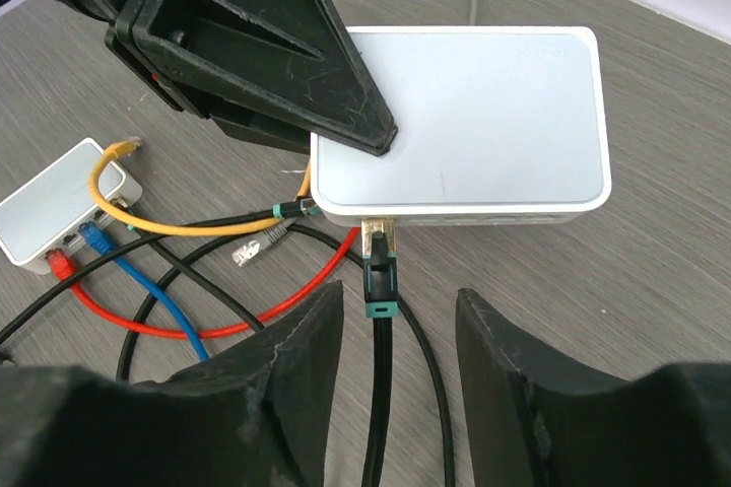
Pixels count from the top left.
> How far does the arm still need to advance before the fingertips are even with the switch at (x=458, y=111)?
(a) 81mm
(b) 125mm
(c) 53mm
c
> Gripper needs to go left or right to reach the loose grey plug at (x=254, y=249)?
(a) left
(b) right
a
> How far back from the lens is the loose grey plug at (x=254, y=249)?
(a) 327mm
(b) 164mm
a
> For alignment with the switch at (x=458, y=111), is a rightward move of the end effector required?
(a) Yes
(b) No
a
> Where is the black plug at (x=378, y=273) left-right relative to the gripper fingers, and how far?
left 6mm
